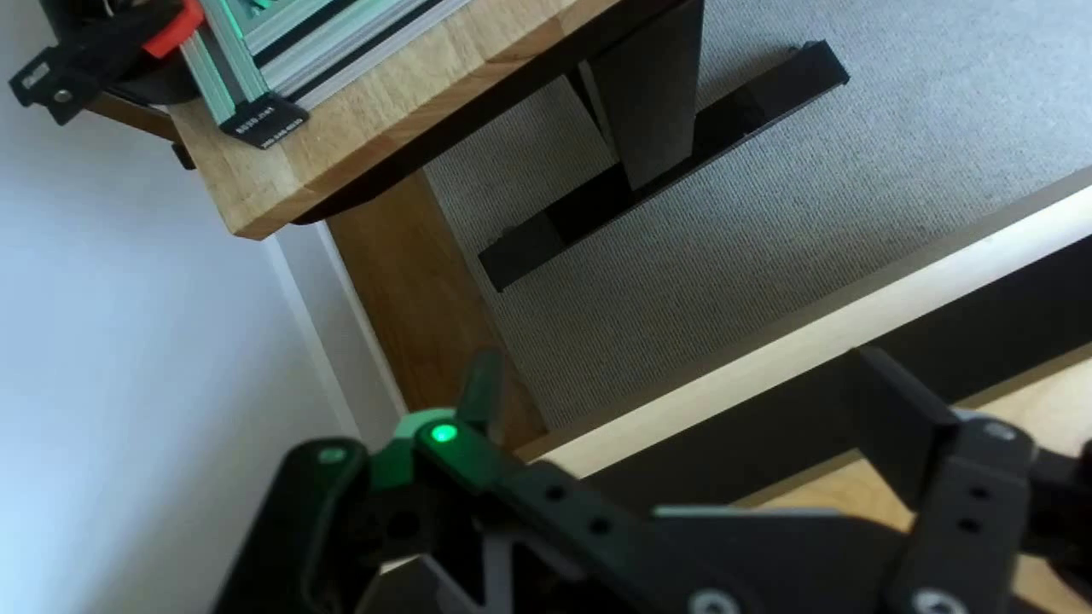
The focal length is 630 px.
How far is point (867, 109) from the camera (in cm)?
101.3
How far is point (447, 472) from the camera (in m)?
0.10
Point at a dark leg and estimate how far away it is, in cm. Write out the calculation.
Position in the image: (809, 75)
Endpoints: (484, 269), (836, 57)
Size in pixels = √((836 - 484)² + (269 - 57)²) = 411 px
Actual size ≈ 61.3 cm
Distance from the camera = focal length × actual size / size in pixels = 630 × 61.3 / 411 = 94.0 cm
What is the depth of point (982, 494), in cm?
9.2
